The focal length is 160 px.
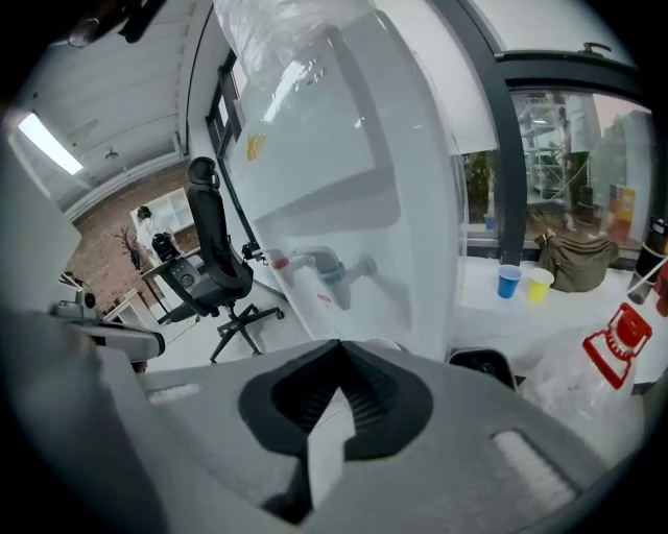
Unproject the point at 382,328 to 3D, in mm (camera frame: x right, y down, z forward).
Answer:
(60, 85, 198)

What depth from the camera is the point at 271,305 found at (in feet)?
4.705

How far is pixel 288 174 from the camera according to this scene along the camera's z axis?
123 mm

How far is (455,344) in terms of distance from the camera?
0.422m

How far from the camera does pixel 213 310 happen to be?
0.793m

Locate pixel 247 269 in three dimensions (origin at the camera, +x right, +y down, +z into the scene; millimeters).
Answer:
(-615, 35, 998)

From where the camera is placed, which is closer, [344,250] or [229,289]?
[344,250]

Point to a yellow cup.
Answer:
[538, 285]

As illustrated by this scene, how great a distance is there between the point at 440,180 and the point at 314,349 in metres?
0.116

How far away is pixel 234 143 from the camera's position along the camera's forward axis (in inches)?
51.88

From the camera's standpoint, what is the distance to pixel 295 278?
0.972 feet

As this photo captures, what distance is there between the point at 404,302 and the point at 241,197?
0.924 feet

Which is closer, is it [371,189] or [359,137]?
[359,137]

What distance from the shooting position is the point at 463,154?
413 millimetres

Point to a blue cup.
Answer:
[508, 282]

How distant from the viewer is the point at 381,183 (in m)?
0.093

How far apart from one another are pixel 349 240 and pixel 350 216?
0.101 feet

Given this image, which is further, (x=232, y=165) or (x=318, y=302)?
(x=318, y=302)

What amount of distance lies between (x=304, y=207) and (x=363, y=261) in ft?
0.295
